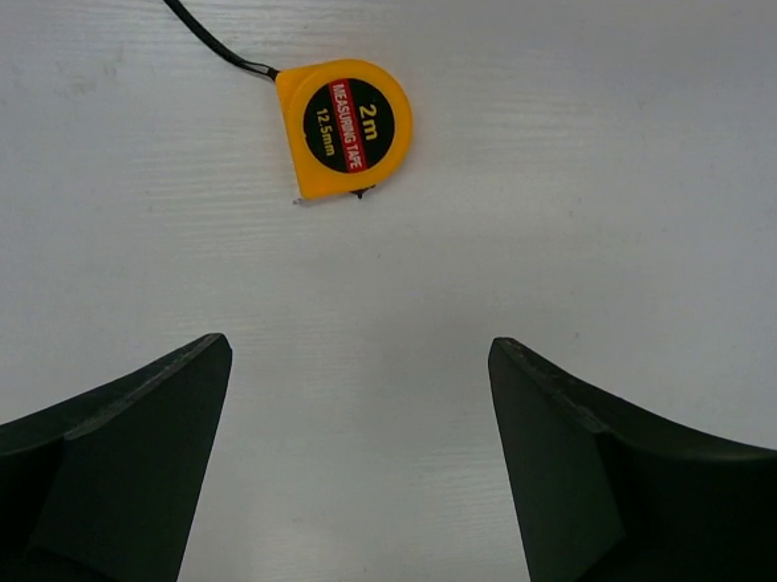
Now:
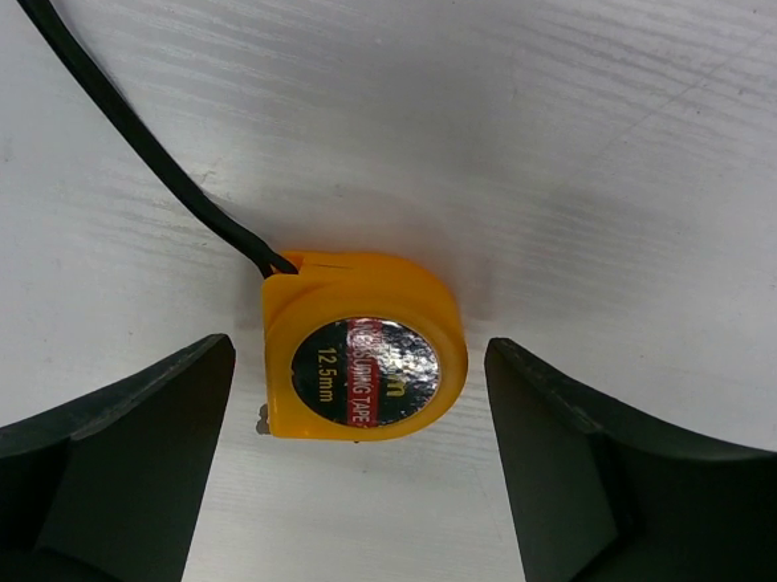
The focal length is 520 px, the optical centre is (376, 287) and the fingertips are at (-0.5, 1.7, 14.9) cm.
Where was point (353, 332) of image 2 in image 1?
[334, 92]
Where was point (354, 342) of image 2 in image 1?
[336, 100]
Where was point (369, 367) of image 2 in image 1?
[350, 119]
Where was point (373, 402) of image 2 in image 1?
[359, 148]
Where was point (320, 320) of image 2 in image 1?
[313, 89]
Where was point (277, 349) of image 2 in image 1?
[293, 122]
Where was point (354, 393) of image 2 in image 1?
[346, 143]
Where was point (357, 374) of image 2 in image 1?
[344, 126]
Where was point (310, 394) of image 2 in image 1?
[319, 150]
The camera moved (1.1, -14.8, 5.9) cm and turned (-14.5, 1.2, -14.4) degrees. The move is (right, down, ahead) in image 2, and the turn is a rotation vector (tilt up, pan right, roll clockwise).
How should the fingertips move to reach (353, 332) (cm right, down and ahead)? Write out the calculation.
Same point in image 1: (334, 92)
Lens distortion: small
With the camera's turn undone = (334, 92) rotated by (14.5, -1.2, 14.4) degrees = (391, -84)
Disparity in y = -84 - 332 = -416 px
Pixels from centre = -84 - 287 = -371 px
Depth = (focal length · move down - pixels from centre · move ahead) / disparity = (520 · (-14.8) - (-371) · 5.9) / (-416) = (-7696 - (-2188.9)) / (-416) = -5507.1 / (-416) = 13.2 cm
Right of the camera = (x - centre x) · depth / focal length = (353 - 376) · 13.2 / 520 = -0.6 cm
Down from the camera = (y - centre y) · depth / focal length = (332 - 287) · 13.2 / 520 = 1.1 cm
From the fingertips = (right, down, depth) - fingertips = (-0.6, 1.1, 13.2) - (-0.5, 1.7, 14.9) = (-0.1, -0.6, -1.7) cm
Between the fingers? maybe
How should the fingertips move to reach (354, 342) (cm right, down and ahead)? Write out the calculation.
Same point in image 1: (336, 100)
Lens distortion: small
With the camera's turn undone = (336, 100) rotated by (14.5, -1.2, 14.4) degrees = (391, -73)
Disparity in y = -73 - 342 = -415 px
Pixels from centre = -73 - 287 = -360 px
Depth = (focal length · move down - pixels from centre · move ahead) / disparity = (520 · (-14.8) - (-360) · 5.9) / (-415) = (-7696 - (-2124)) / (-415) = -5572 / (-415) = 13.4 cm
Right of the camera = (x - centre x) · depth / focal length = (354 - 376) · 13.4 / 520 = -0.6 cm
Down from the camera = (y - centre y) · depth / focal length = (342 - 287) · 13.4 / 520 = 1.4 cm
From the fingertips = (right, down, depth) - fingertips = (-0.6, 1.4, 13.4) - (-0.5, 1.7, 14.9) = (-0.1, -0.3, -1.5) cm
Between the fingers? maybe
